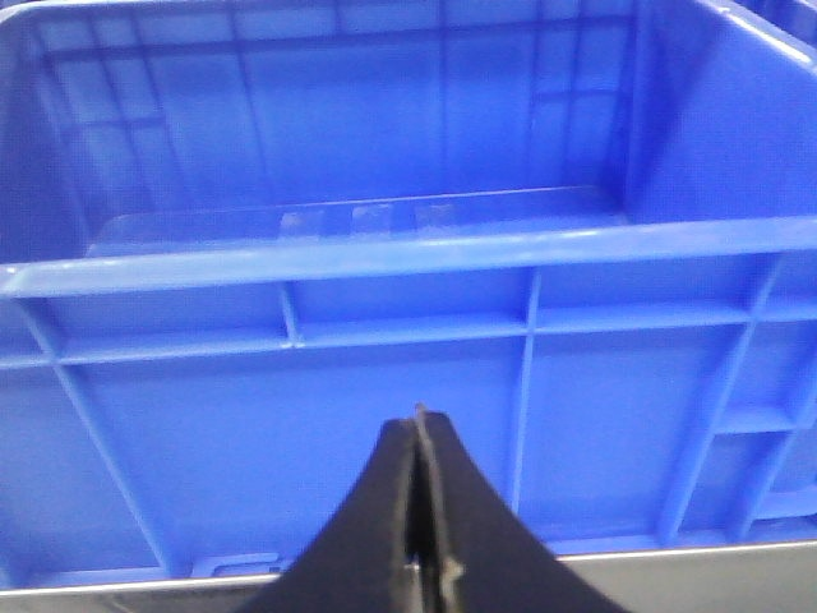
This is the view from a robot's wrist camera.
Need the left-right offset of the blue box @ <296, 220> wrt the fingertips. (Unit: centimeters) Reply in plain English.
To be in line with the blue box @ <296, 220>, the fingertips should slide 8.3 cm to the left.
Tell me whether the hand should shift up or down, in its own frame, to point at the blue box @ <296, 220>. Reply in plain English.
In the tool frame, pointing straight at the blue box @ <296, 220> requires the gripper to move down.
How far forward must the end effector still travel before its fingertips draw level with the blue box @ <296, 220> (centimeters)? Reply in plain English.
To be level with the blue box @ <296, 220>, the gripper must still advance 36.1 cm.
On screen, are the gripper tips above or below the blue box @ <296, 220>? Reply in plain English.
In the picture, the gripper tips are below the blue box @ <296, 220>.
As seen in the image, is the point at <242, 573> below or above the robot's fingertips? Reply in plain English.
The point at <242, 573> appears below the robot's fingertips in the image.
